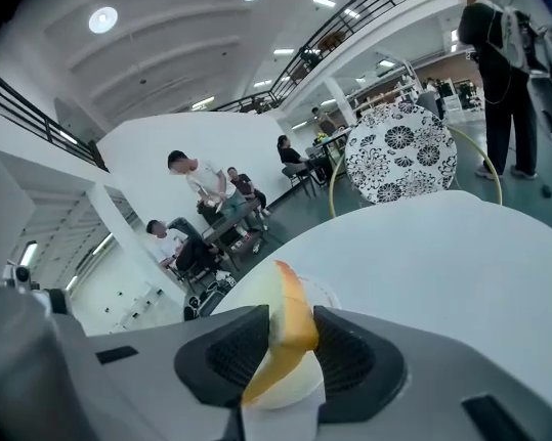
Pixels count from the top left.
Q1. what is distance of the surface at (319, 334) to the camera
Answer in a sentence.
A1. The distance from the camera to the surface at (319, 334) is 8cm.

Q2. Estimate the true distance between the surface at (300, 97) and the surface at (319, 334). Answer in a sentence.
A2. The estimated distance from the surface at (319, 334) to the surface at (300, 97) is 592cm.

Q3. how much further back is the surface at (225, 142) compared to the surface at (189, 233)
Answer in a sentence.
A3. The depth of the surface at (225, 142) exceeds that of the surface at (189, 233) by 58cm.

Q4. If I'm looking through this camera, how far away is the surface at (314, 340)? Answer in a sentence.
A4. The surface at (314, 340) has a depth from the camera of 8cm.

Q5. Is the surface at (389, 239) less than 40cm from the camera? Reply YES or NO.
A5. YES

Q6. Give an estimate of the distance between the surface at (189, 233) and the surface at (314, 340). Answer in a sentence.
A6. A string stretched from the surface at (189, 233) to the surface at (314, 340) would measure 279cm.

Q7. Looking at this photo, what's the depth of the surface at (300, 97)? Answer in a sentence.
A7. The distance between the lens and the surface at (300, 97) is 431cm.

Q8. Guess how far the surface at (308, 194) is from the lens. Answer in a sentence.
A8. As far as I can tell, the surface at (308, 194) is 294cm from the camera.

